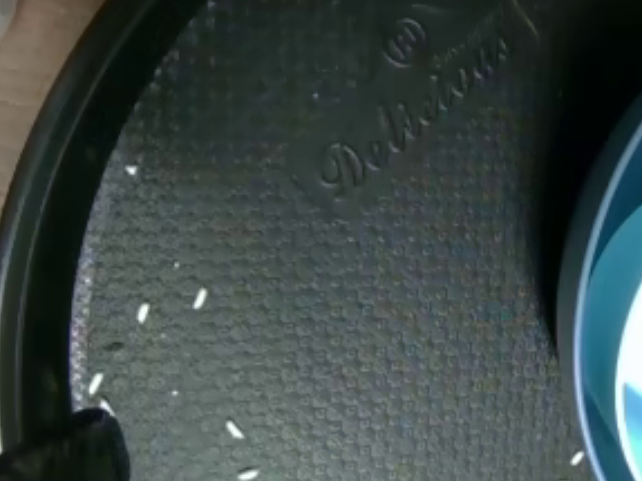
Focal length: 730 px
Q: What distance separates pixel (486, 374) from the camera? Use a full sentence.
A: Measured from the camera, pixel (486, 374) is 23.4 cm away.
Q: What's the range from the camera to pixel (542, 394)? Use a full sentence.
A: Looking through the camera, pixel (542, 394) is about 23.8 cm away.
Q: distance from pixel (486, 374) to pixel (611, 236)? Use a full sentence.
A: A straight line from pixel (486, 374) to pixel (611, 236) would be 6.0 cm long.
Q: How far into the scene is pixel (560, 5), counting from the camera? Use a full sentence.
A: The z-distance from the camera to pixel (560, 5) is 21.1 cm.
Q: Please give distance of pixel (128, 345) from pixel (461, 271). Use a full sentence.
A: Going straight from pixel (128, 345) to pixel (461, 271) covers 9.8 cm.
